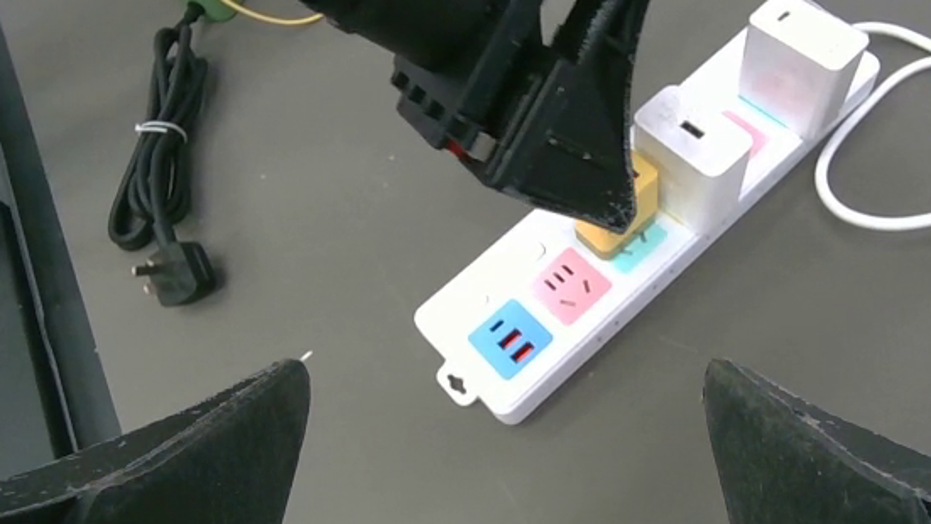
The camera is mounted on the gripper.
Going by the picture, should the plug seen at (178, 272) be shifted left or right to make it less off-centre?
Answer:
right
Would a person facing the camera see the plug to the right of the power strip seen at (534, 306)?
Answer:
yes
